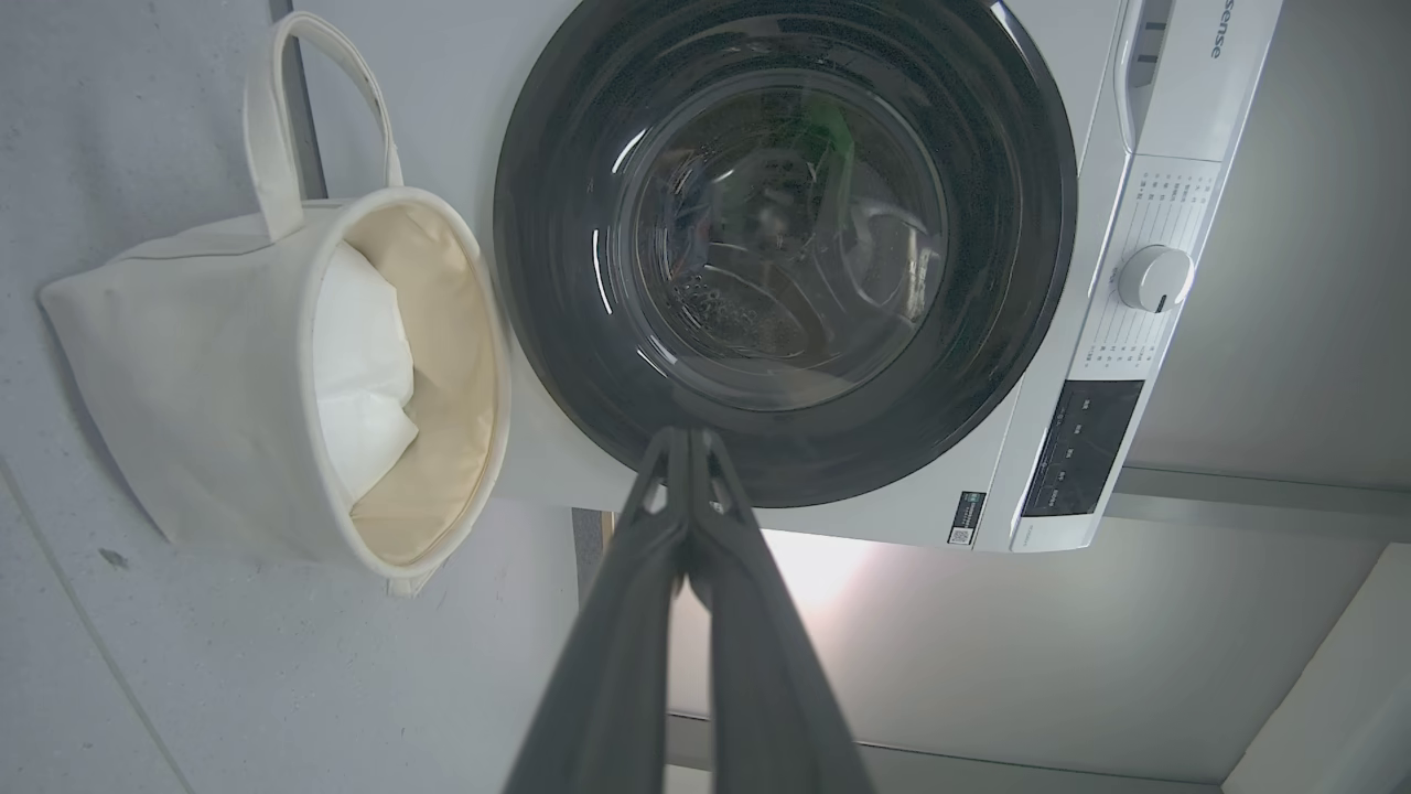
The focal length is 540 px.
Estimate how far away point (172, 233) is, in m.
0.427
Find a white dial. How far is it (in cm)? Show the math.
Location: (1159, 271)
Edge pixels: (1122, 271), (1189, 286)
Span in the image = √((1189 − 1122)² + (286 − 271)²) = 69 px
True span ≈ 5.4 cm
Depth = focal length × true span ÷ span in the image = 540 × 5.4 ÷ 69 = 42.3 cm
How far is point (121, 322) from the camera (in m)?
0.320
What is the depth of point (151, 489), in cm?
36.7
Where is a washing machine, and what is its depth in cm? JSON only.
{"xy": [840, 211], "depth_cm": 48.7}
